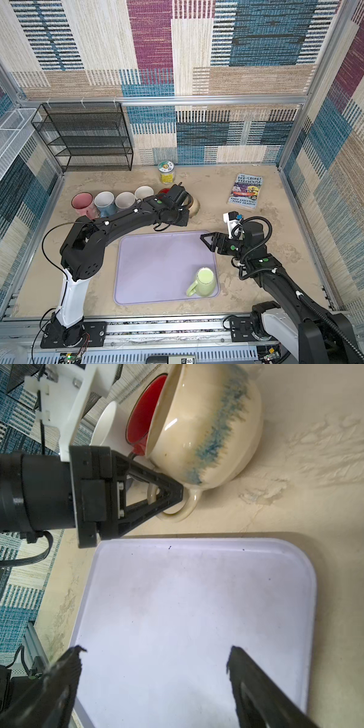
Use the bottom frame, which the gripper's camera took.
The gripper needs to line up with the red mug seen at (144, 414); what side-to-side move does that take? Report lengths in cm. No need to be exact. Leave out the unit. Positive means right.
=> -1
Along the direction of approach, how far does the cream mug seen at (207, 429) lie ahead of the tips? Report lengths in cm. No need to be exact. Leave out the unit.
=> 11
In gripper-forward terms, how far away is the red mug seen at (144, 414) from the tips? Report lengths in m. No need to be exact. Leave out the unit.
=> 0.28
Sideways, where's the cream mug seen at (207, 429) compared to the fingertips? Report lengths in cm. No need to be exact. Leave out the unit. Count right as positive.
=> 4
